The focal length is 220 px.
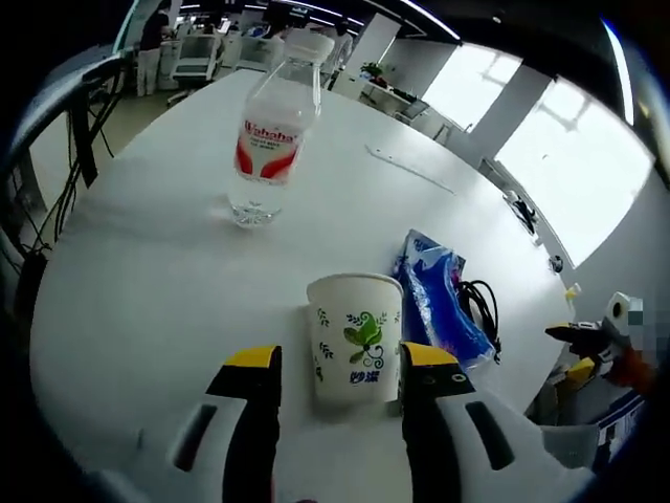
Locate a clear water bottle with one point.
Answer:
[271, 137]

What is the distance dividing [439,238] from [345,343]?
0.294m

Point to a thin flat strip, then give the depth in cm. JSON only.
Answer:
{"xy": [409, 169], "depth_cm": 50.0}

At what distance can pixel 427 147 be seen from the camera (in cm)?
80.7

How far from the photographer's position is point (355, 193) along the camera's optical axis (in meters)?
0.317

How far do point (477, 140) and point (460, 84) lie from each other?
142.8cm

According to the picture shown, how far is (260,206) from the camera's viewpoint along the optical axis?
0.180 m

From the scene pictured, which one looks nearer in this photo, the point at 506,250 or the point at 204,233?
the point at 204,233

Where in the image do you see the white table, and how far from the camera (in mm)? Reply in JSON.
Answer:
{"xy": [157, 282], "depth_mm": 129}

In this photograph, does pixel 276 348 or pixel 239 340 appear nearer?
pixel 276 348

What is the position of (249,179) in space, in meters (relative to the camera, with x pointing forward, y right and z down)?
(0.153, -0.071, -0.054)

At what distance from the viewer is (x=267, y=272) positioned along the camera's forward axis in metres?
0.182

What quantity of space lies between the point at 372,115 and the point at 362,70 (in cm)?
307.3

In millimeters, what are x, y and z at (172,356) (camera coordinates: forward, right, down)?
(106, -118, 74)

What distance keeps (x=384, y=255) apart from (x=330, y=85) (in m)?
3.100

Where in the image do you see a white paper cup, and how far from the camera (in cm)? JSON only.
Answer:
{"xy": [354, 339], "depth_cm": 11.7}

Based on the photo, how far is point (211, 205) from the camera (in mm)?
195

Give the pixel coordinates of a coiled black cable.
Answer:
(483, 309)

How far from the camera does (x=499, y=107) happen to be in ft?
6.612

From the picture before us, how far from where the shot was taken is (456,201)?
524mm

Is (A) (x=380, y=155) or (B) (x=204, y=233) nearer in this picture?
(B) (x=204, y=233)

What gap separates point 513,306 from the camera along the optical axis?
0.348 metres
